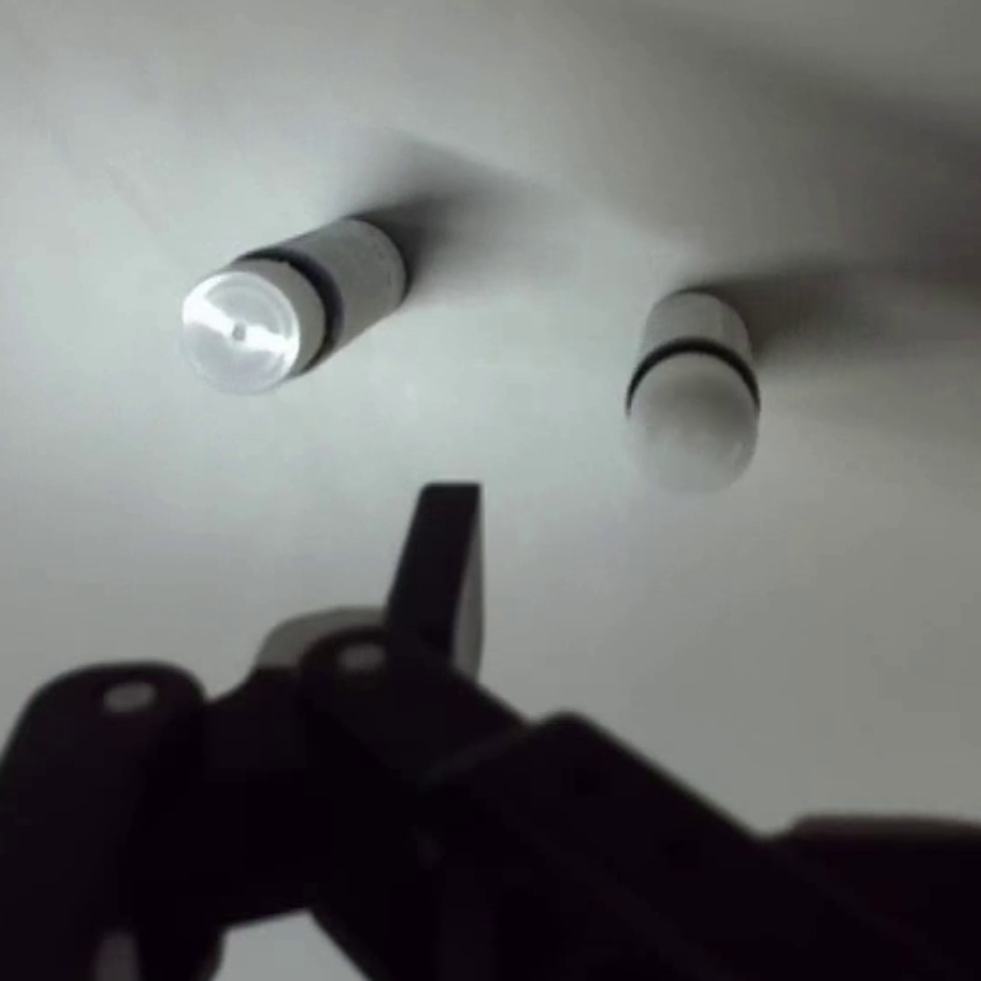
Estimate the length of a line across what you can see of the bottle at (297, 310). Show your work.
Physical span ~ 2.2 cm
Endpoints: (266, 248), (322, 361)
Apparent span = sqrt((322 - 266)**2 + (361 - 248)**2) = 126 px
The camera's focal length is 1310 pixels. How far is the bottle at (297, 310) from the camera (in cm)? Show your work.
Distance = focal length * physical span / apparent span = 1310 * 2.2 / 126 = 22.9 cm
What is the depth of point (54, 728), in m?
0.103
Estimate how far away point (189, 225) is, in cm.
29.5
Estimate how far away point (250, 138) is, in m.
0.290
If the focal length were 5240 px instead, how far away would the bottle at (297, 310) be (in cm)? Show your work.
Distance = focal length * physical span / apparent span = 5240 * 2.2 / 126 = 91.5 cm
